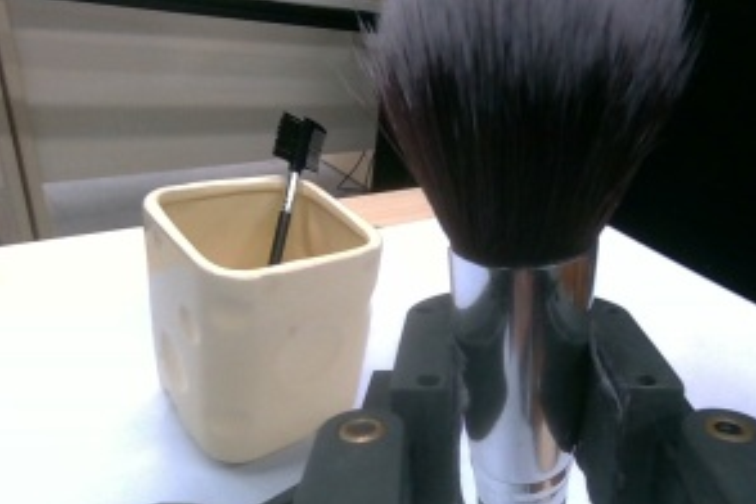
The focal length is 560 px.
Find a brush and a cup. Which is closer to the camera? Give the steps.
Brush: at (520, 255), depth ≈ 7.7 cm
Cup: at (261, 317), depth ≈ 21.2 cm
Comparison: 7.7 < 21.2
Closer to the camera: brush
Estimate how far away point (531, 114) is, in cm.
6.6
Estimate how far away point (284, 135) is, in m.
0.271
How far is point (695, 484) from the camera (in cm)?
6.5
